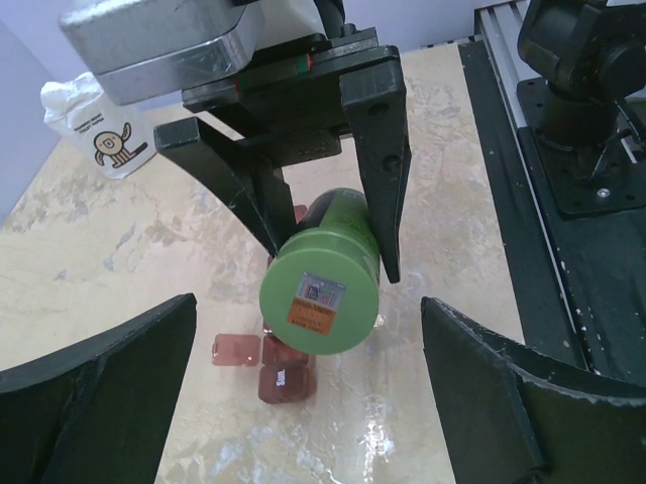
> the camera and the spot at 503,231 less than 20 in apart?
Yes.
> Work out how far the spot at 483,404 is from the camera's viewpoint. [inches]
About 3.6 in.
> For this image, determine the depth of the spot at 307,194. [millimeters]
About 459 mm.
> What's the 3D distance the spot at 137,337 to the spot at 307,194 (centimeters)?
About 36.7 cm.
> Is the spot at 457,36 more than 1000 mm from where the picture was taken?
No.
